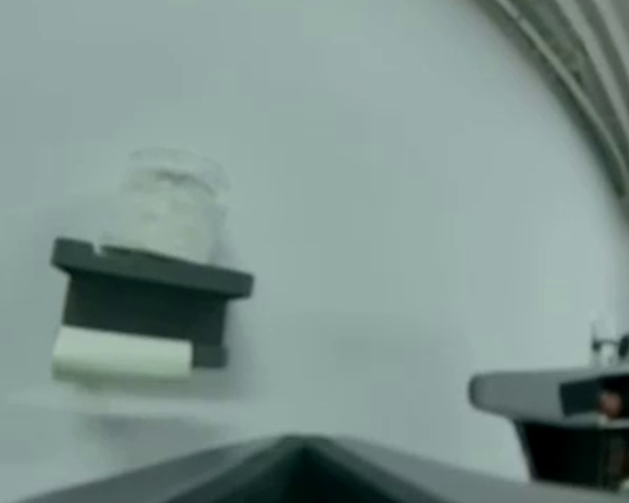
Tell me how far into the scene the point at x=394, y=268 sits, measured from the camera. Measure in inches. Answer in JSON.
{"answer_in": 19.3}
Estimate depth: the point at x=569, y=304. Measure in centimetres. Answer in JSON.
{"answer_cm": 87.0}
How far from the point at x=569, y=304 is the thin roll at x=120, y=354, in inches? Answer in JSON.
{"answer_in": 46.6}
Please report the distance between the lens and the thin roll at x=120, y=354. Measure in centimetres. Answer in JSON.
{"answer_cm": 20.7}
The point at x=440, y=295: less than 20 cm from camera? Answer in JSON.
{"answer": false}
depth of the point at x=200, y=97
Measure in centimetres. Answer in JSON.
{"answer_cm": 38.0}
